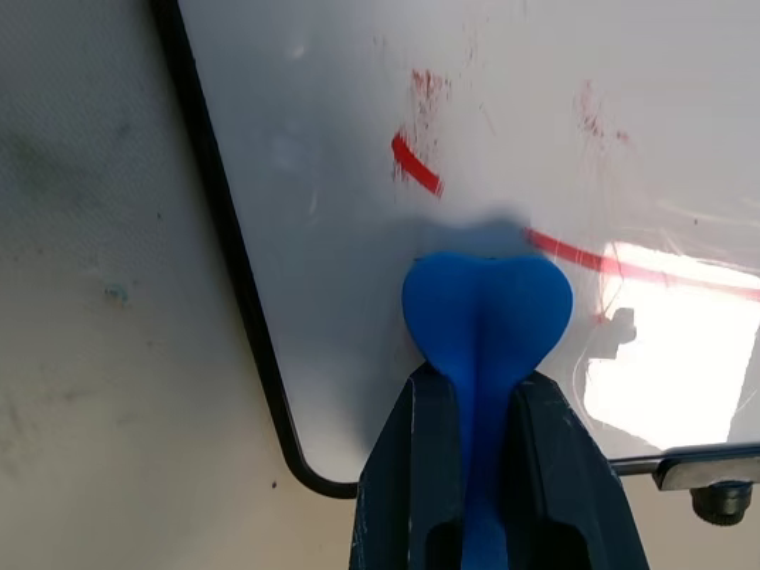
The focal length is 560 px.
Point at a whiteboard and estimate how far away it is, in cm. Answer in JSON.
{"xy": [686, 149], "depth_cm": 11.6}
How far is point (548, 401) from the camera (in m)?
0.103
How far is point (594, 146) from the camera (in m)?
0.116
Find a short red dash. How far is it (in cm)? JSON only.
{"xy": [406, 159], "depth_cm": 11.6}
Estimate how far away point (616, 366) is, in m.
0.138
